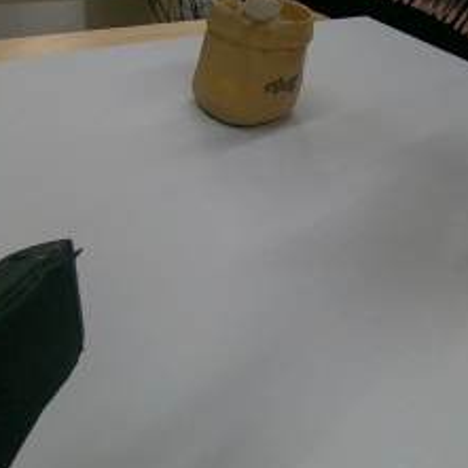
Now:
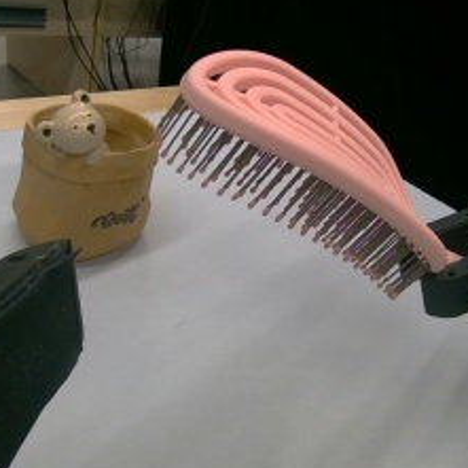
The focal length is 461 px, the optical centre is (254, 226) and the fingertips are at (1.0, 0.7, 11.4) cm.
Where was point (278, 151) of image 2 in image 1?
out of view
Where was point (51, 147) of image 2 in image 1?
[241, 15]
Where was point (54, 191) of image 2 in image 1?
[237, 59]
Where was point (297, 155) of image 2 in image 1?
out of view
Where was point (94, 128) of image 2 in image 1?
out of view
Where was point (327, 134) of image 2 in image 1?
out of view
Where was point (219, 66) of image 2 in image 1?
out of view
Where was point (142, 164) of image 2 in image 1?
[305, 36]
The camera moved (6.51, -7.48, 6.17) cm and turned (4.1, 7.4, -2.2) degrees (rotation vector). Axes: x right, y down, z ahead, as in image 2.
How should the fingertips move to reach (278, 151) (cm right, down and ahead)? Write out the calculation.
Match in image 1: out of view, so can't triangulate
Depth by eye ≈ 13.5 cm
Right of the camera = (x - centre x) × depth / focal length = (278 - 254) × 13.5 / 461 = 0.7 cm
Down from the camera = (y - centre y) × depth / focal length = (151 - 226) × 13.5 / 461 = -2.2 cm
From the fingertips = (right, down, depth) - fingertips = (0.7, -2.2, 13.5) - (1.0, 0.7, 11.4) = (-0.3, -2.9, 2.1) cm
Between the fingers? no
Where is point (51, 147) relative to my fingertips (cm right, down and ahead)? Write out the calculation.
Match in image 1: (241, 15)
Lens distortion: small
With the camera's turn undone = (241, 15) rotated by (-4.1, -7.4, 2.2) degrees = (190, 50)
Disparity in x = 190 - 51 = 139 px
Pixels from centre = 190 - 254 = -64 px
Depth = (focal length × move right - pixels from centre × move ahead) / disparity = (461 × 6.51 - (-64) × 6.17) / 139 = (3001.11 - (-394.88)) / 139 = 3395.99 / 139 = 24.4 cm
Right of the camera = (x - centre x) × depth / focal length = (51 - 254) × 24.4 / 461 = -10.7 cm
Down from the camera = (y - centre y) × depth / focal length = (147 - 226) × 24.4 / 461 = -4.2 cm
From the fingertips = (right, down, depth) - fingertips = (-10.7, -4.2, 24.4) - (1.0, 0.7, 11.4) = (-11.7, -4.9, 13.0) cm
Between the fingers? no
